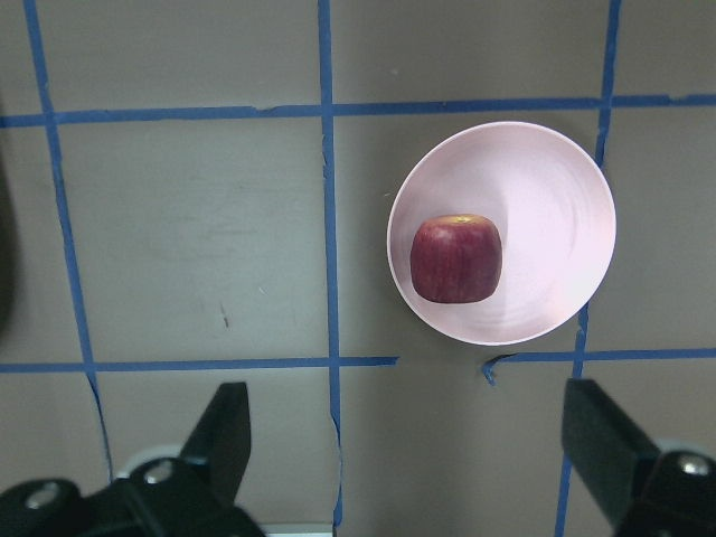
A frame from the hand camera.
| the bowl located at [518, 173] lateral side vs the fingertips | right |
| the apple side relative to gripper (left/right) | right |
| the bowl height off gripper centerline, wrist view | up 6 centimetres |
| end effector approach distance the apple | 25 centimetres |
